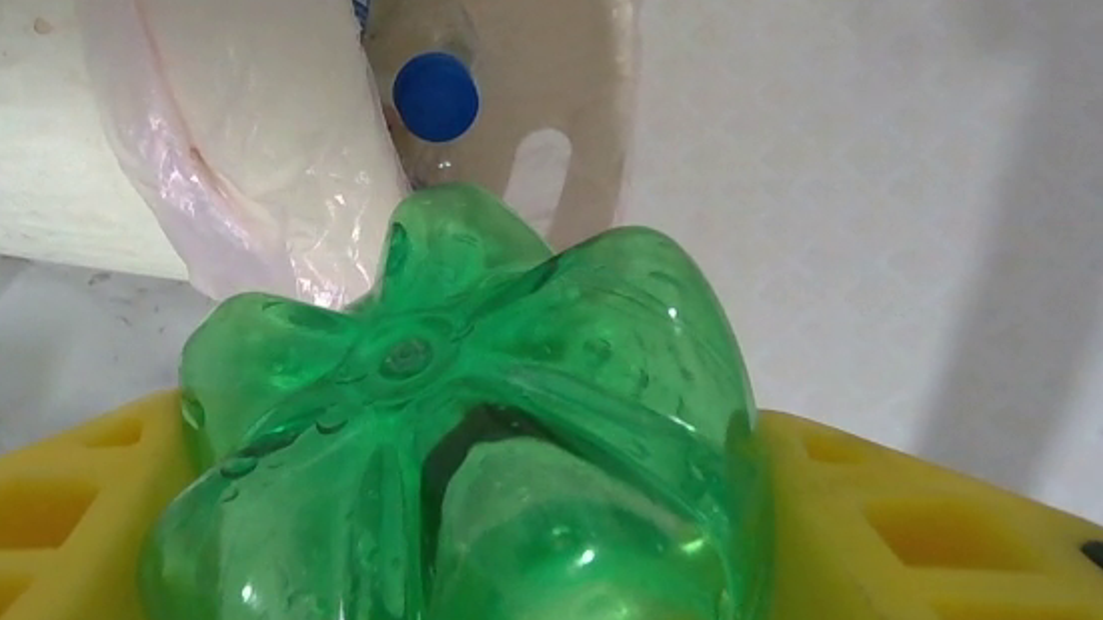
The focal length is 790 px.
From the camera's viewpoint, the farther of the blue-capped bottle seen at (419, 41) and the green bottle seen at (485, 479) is the blue-capped bottle.
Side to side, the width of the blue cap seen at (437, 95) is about 3.0 cm.
